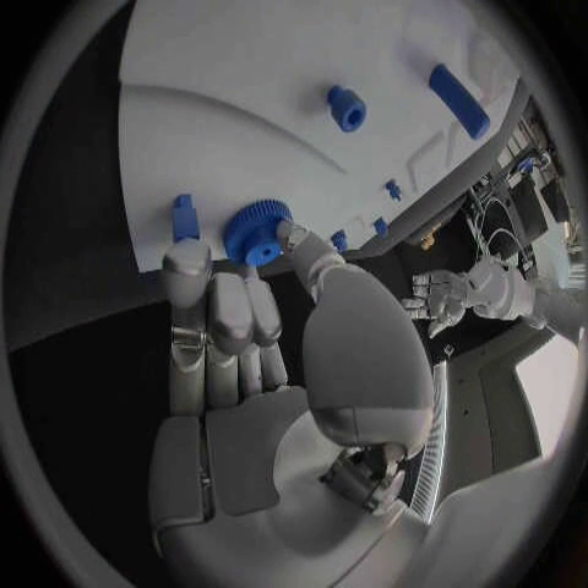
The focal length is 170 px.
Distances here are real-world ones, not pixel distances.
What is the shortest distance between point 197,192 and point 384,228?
0.885ft

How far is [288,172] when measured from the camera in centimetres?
10.1

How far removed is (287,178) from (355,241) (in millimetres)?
240

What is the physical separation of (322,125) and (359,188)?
97 millimetres

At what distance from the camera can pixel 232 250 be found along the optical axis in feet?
0.407

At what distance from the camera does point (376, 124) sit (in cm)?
7.8

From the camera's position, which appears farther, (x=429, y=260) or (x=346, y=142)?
(x=429, y=260)

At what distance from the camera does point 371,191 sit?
0.161 m

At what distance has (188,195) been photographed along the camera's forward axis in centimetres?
7.8

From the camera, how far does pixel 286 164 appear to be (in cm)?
9.4

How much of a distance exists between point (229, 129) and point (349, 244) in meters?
0.283

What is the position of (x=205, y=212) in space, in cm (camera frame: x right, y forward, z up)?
(-5.6, 9.8, 4.4)

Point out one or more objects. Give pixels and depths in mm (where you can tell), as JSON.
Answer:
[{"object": "gear", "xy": [257, 233], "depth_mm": 117}, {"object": "board", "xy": [245, 98]}]

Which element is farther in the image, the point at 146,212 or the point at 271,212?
the point at 271,212

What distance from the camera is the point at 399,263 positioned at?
2.377 metres

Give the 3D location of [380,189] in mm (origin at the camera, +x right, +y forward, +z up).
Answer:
(107, 162, 99)

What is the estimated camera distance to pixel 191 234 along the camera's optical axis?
0.073 m

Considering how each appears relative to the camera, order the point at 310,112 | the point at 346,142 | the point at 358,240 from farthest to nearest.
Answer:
the point at 358,240, the point at 346,142, the point at 310,112
